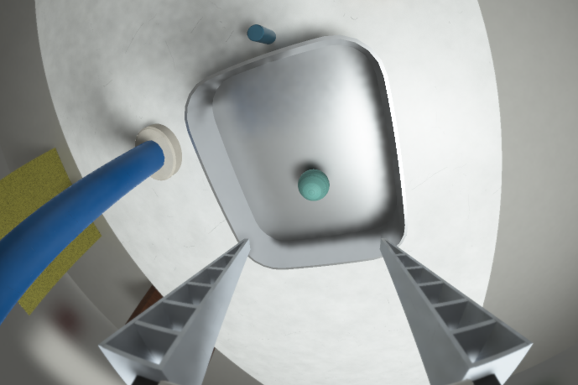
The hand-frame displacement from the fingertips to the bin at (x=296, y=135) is 2 cm to the left, 5 cm up and 18 cm forward.
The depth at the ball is 29 cm.
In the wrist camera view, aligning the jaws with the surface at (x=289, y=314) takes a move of 6 cm to the left and 33 cm down.
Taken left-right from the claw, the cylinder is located 5 cm to the left.
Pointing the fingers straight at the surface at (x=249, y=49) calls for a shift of 8 cm to the left and 16 cm up.
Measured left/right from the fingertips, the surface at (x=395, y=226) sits 11 cm to the right.
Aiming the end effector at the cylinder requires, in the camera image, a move up.
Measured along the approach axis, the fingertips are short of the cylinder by 12 cm.
